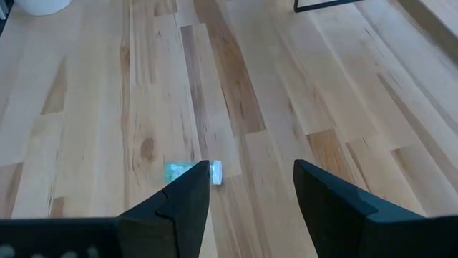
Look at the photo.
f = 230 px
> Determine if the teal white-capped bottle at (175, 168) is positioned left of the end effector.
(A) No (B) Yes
(B)
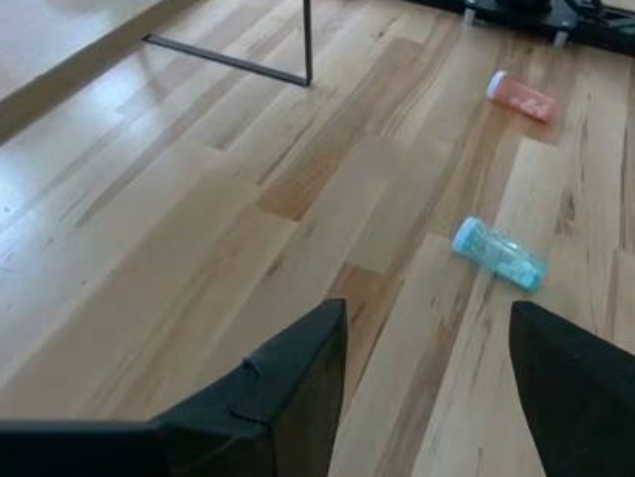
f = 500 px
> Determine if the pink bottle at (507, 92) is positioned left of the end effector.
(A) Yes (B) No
(B)
